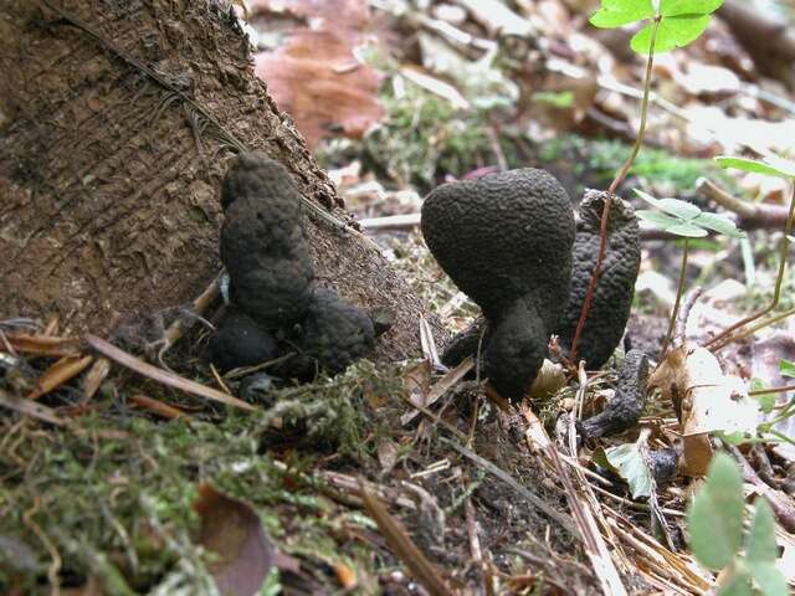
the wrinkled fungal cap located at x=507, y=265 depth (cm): 26.8
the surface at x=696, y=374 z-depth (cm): 31.0
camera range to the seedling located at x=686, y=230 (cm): 29.9
